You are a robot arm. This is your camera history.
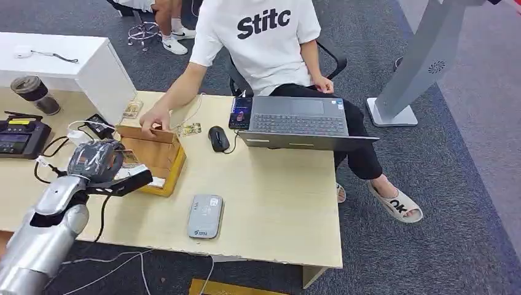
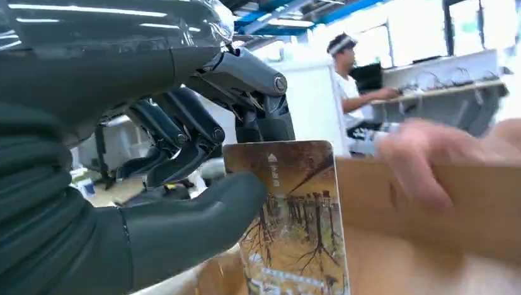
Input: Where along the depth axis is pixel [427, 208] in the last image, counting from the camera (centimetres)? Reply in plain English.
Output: 15.8cm from the camera.
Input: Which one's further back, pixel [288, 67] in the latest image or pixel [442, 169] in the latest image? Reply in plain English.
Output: Pixel [288, 67] in the latest image.
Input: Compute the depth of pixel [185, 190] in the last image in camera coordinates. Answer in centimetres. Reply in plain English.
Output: Depth: 55.2cm.
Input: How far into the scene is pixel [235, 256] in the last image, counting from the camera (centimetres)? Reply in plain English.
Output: Looks like 21.0cm.
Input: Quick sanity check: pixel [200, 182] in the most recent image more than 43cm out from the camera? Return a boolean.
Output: true
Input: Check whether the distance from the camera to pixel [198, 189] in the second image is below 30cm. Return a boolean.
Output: false
